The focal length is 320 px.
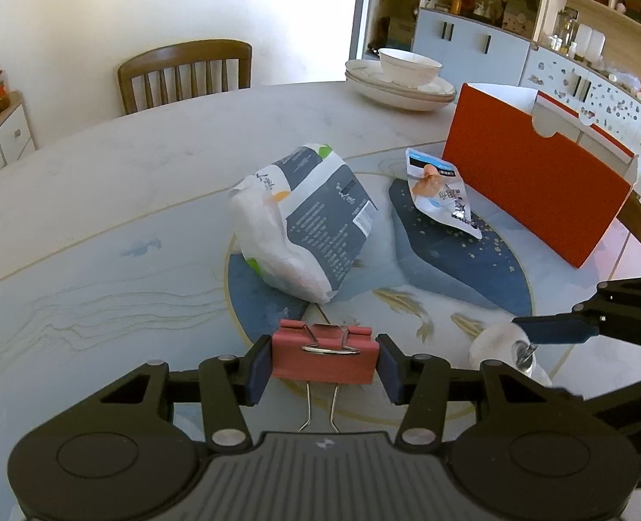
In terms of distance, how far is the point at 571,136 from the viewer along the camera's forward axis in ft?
1.299

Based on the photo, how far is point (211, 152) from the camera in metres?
0.344

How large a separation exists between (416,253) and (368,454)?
217mm

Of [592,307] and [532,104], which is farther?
[532,104]

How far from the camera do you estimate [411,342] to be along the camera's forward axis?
0.197 m

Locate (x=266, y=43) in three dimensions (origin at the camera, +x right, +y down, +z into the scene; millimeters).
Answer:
(-205, -815, 1008)

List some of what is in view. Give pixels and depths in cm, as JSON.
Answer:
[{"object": "upright red box", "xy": [531, 184], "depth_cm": 27.5}, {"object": "small snack packet", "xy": [442, 191], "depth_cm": 29.3}, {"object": "wooden chair", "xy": [191, 54], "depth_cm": 84.6}, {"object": "table", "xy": [112, 184], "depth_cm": 29.4}, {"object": "red binder clip", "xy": [324, 357], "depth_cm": 13.9}, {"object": "bowl", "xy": [401, 79], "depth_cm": 47.1}]

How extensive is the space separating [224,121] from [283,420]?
0.387m

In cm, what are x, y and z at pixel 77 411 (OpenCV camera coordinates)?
(-5.9, 3.6, 5.6)

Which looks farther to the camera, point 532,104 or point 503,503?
point 532,104

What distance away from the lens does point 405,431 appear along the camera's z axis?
0.062 metres

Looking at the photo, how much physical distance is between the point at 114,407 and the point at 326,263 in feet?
0.494

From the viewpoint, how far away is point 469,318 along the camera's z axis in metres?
0.213

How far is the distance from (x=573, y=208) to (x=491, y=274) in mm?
122

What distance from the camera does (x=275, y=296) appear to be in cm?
21.4

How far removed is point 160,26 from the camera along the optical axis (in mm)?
761

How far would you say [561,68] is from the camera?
49.53 inches

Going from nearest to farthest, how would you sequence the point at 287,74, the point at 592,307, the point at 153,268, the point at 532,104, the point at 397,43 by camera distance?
the point at 592,307
the point at 153,268
the point at 532,104
the point at 287,74
the point at 397,43
